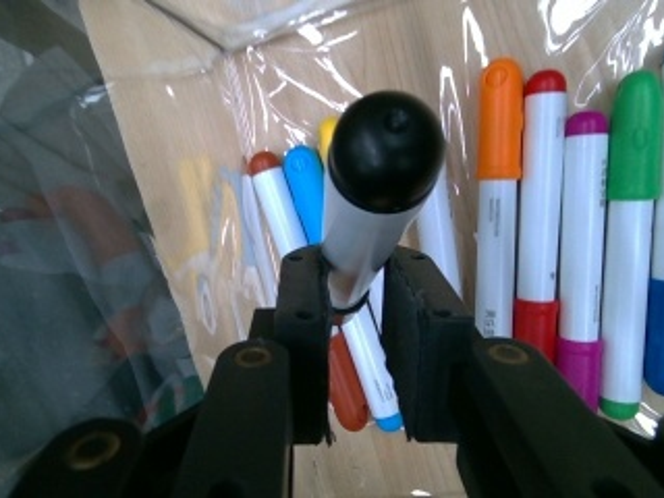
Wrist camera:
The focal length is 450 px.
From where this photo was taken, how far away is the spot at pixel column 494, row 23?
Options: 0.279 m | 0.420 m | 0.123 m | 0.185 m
0.185 m

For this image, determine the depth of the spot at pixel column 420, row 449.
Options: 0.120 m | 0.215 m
0.215 m

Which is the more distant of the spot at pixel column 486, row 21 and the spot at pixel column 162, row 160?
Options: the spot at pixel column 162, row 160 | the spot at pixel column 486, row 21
the spot at pixel column 162, row 160

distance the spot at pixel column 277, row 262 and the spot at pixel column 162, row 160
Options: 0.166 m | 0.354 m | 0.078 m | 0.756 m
0.078 m

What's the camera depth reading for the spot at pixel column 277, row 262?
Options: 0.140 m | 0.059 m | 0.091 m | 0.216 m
0.216 m

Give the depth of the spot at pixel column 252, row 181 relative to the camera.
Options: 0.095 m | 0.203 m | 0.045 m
0.203 m

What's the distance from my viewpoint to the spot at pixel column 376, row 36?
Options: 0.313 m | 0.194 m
0.194 m

